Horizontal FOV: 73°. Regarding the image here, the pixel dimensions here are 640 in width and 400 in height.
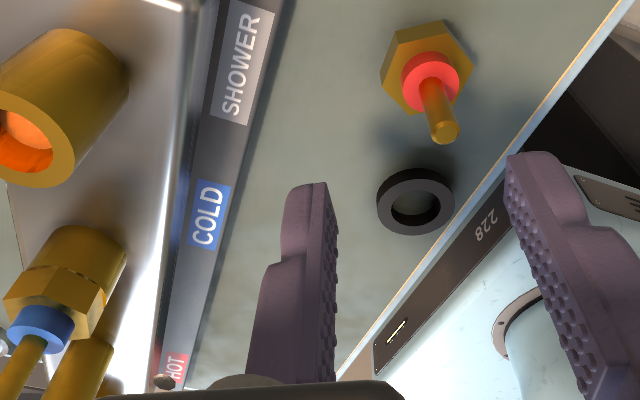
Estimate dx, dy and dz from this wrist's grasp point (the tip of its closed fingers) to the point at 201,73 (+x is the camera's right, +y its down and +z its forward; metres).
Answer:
(-0.043, -0.042, 0.021)

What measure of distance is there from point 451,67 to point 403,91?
16 mm

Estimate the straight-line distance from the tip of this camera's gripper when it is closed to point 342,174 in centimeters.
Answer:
8.2

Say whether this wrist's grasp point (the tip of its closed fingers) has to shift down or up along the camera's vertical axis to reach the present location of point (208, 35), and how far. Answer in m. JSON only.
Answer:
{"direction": "up", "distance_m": 0.052}

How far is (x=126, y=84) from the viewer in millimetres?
123

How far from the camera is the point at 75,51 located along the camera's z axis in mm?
108

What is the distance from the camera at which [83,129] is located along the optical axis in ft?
0.336

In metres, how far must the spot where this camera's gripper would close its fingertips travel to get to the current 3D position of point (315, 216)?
0.016

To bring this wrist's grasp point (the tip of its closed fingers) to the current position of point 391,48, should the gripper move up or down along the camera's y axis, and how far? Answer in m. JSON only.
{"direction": "up", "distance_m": 0.053}

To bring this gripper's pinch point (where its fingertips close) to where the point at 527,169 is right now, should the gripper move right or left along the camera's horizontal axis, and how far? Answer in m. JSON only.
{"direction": "right", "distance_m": 0.044}

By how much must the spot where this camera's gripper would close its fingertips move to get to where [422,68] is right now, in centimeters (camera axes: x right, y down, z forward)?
(2.8, -4.2, 1.7)

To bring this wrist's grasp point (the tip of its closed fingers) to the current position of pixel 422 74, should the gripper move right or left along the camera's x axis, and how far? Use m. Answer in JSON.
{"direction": "right", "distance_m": 0.029}

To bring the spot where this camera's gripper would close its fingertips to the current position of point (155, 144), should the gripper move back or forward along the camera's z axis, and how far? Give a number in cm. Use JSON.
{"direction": "forward", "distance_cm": 1.9}

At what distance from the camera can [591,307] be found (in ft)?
0.237

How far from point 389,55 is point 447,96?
3.0 centimetres

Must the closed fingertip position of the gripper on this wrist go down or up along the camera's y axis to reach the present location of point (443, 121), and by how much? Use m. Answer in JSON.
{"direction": "up", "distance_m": 0.022}

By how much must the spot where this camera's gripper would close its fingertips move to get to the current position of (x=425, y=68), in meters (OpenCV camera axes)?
(0.029, -0.042, 0.017)

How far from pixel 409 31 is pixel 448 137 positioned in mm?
47

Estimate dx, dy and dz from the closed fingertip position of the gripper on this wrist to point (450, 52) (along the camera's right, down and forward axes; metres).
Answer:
(0.039, -0.049, 0.021)

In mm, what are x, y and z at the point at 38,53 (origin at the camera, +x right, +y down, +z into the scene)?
(-67, -35, 103)
